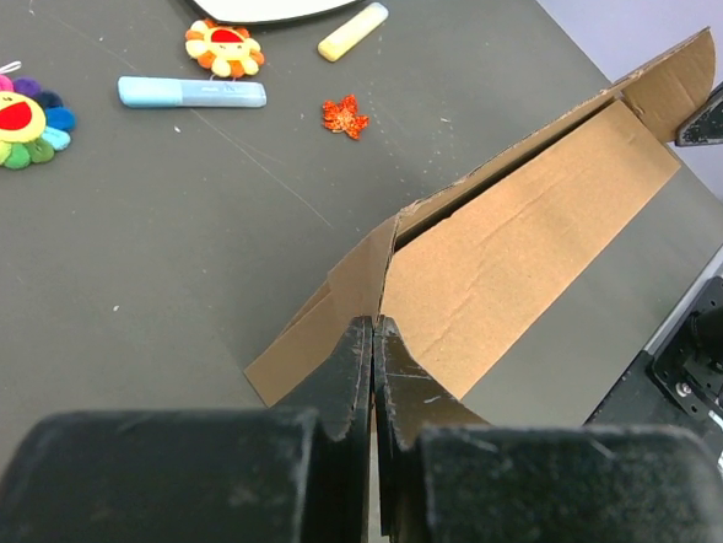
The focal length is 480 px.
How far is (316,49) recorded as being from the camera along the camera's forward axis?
0.49 m

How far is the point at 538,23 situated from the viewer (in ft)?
2.20

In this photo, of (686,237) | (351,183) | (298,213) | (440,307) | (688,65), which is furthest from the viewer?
(686,237)

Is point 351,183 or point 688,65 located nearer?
point 688,65

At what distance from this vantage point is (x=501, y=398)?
393mm

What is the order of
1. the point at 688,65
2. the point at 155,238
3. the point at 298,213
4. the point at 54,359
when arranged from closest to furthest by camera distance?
1. the point at 688,65
2. the point at 54,359
3. the point at 155,238
4. the point at 298,213

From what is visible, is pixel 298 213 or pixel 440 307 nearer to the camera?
pixel 440 307

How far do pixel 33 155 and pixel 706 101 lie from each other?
441 millimetres

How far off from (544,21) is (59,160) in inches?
25.62

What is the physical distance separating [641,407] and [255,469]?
19.64 inches

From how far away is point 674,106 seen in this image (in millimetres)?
288

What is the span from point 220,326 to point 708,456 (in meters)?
0.33

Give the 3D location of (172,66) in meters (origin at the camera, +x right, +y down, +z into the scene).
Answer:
(-0.166, -0.179, 0.419)

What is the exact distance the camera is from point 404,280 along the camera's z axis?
187 mm

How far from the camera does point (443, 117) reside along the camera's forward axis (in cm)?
51.4

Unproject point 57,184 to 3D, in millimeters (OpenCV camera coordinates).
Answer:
(-216, -62, 341)

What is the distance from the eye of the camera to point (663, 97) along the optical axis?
289 millimetres

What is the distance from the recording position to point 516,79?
1.946ft

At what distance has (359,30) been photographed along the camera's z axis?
50.5 cm

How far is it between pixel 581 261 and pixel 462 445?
0.715 ft

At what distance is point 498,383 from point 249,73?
1.149ft

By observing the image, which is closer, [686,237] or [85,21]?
[85,21]

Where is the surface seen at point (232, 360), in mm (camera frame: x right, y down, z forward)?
(-89, 61, 333)
